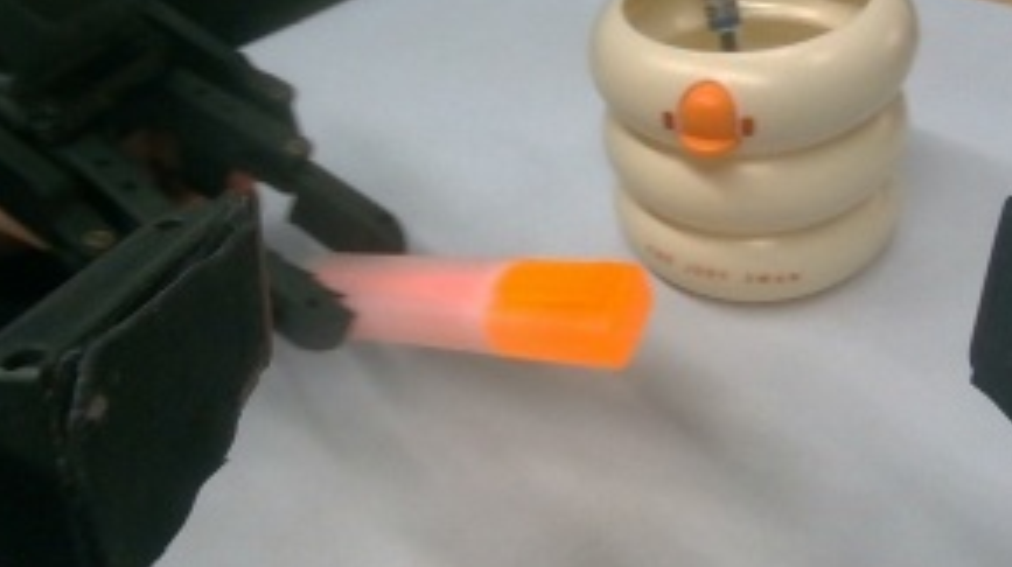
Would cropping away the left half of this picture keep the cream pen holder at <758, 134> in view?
yes
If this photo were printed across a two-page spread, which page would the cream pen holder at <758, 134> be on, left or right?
right
